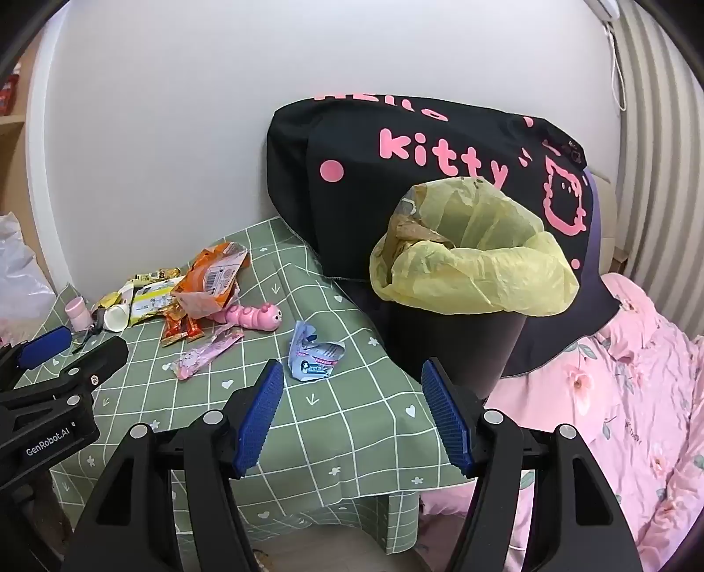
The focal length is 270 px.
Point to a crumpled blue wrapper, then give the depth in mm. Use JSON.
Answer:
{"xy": [315, 354], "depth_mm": 312}

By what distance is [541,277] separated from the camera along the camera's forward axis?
22.1 centimetres

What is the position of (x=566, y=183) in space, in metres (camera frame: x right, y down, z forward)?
(0.647, -0.338, 0.578)

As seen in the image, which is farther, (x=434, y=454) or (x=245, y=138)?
(x=245, y=138)

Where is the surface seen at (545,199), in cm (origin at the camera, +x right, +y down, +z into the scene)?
(50.3, -24.8, 54.3)

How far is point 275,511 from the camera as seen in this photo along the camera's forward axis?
0.229 m

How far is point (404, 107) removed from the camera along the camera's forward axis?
442mm

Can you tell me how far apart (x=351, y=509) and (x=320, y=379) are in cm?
30.1

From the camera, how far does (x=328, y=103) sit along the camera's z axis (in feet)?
1.311

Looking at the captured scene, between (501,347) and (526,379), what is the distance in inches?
8.29

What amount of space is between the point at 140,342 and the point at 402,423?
1.327ft

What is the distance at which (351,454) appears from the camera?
0.243 m

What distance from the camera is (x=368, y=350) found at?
1.066ft

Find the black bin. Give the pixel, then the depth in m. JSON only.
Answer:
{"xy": [458, 348], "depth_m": 0.336}

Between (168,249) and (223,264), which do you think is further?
(168,249)

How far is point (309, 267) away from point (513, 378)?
0.433 metres

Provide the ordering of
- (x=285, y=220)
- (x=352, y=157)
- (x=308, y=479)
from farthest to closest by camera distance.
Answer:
(x=285, y=220) > (x=352, y=157) > (x=308, y=479)

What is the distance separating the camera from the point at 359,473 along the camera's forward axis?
0.253 m

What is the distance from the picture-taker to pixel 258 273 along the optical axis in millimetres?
420
